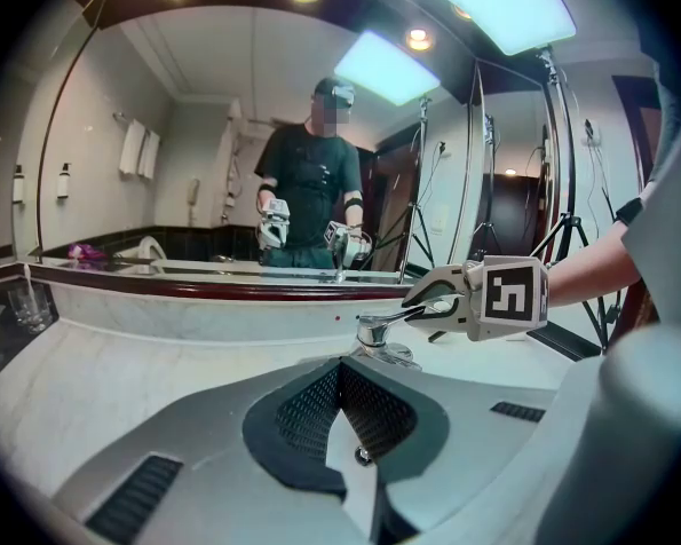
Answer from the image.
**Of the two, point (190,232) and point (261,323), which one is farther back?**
point (190,232)

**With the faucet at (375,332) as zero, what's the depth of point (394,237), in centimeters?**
around 59.5 cm

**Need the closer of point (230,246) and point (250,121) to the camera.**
point (250,121)

